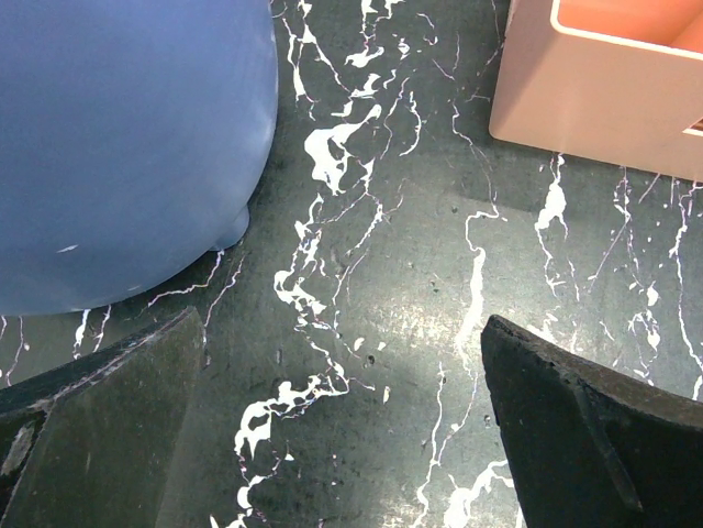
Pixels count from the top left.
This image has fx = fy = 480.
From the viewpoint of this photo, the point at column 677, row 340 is 24.2 centimetres away.
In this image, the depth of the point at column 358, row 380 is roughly 23.9 centimetres.
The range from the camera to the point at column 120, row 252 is 15.4 centimetres.
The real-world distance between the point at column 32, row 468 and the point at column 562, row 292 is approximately 23.8 centimetres.
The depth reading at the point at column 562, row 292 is 24.8 centimetres.
